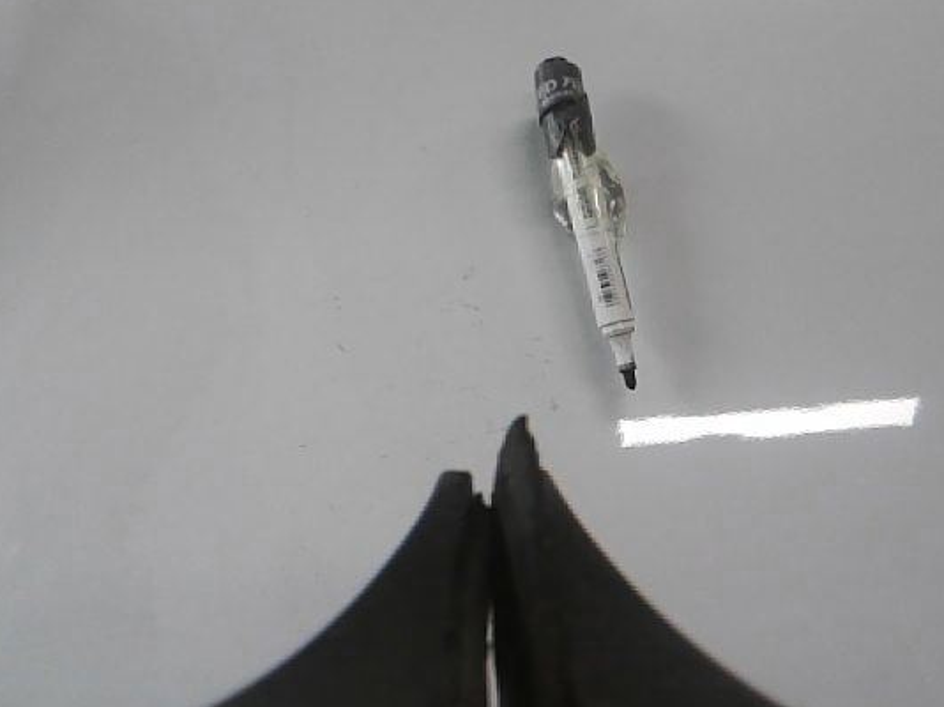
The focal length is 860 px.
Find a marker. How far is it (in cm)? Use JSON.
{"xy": [589, 204], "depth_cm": 34.1}
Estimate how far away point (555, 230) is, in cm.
36.6
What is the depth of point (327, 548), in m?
0.348
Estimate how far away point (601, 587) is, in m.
0.086
